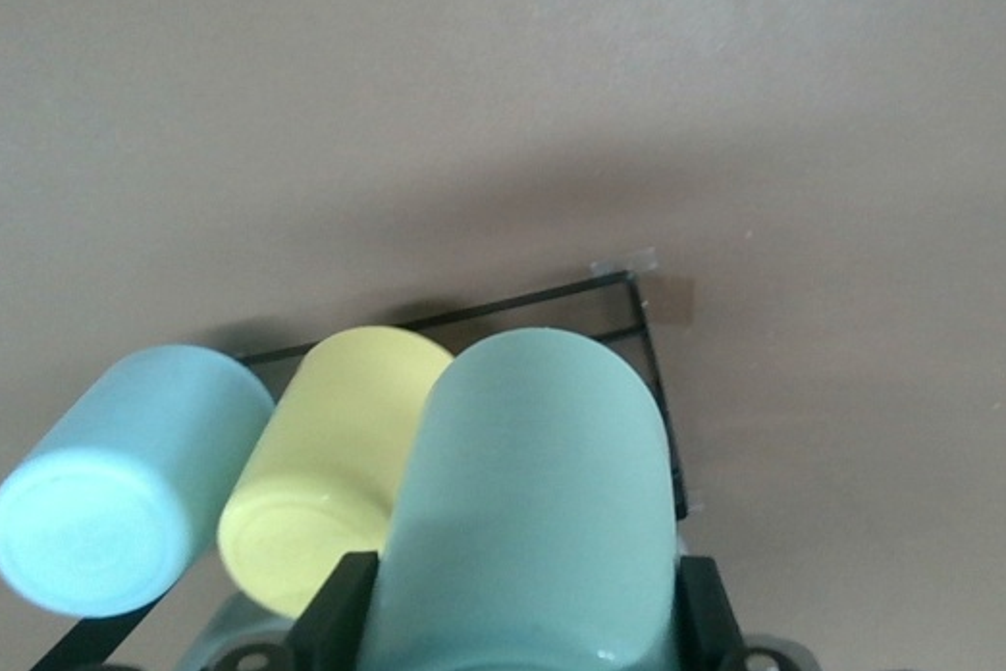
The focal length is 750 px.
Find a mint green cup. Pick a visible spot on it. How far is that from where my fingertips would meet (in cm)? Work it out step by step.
Where the fingertips would meet: pixel (533, 590), depth ≈ 16.4 cm
Mint green cup: pixel (521, 548), depth ≈ 12.3 cm
Ahead = object depth - fingertip depth = 12.3 - 16.4 = -4.1 cm
Right of the fingertips ≈ 0.1 cm
Down from the fingertips ≈ -2.2 cm
Distance = sqrt(ahead^2 + right^2 + down^2) = sqrt((-4.1)^2 + 0.1^2 + (-2.2)^2) = 4.7 cm
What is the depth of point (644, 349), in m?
0.36
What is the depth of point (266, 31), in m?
0.32
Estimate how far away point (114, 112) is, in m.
0.34
